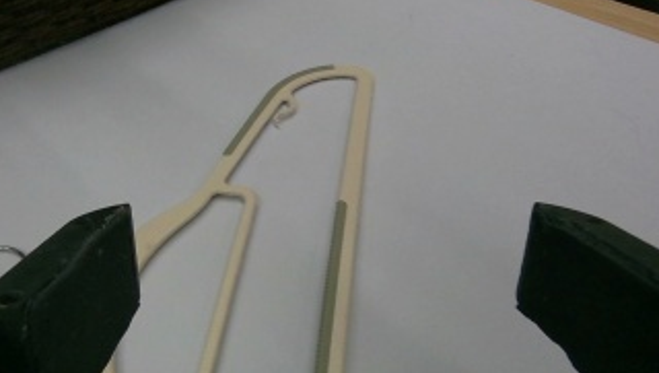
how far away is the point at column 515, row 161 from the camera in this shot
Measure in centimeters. 28.5
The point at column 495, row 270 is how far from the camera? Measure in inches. 9.2
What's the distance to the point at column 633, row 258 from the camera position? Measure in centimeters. 7.8
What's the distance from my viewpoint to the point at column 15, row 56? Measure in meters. 0.328
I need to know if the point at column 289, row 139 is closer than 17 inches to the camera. Yes
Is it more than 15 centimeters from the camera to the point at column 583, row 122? Yes
